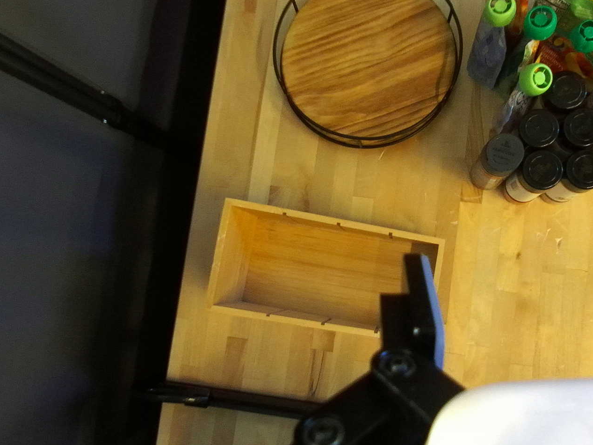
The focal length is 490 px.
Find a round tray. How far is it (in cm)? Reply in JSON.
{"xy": [366, 43], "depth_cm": 64.2}
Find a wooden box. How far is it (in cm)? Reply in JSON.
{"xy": [307, 266], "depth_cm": 63.9}
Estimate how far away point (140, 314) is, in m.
0.823
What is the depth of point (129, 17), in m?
0.745
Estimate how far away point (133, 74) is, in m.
0.769
